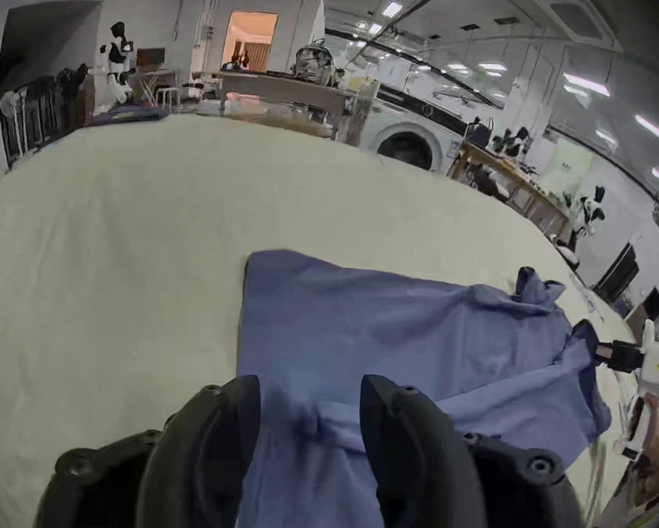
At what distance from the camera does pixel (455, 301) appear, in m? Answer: ~0.275 metres
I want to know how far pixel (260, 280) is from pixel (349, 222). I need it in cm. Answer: ~18.5 centimetres
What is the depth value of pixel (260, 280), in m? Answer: ~0.217 metres
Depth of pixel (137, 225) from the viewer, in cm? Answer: ~21.8 centimetres
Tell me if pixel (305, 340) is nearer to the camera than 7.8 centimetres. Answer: no
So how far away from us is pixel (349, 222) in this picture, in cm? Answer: ~35.6 centimetres
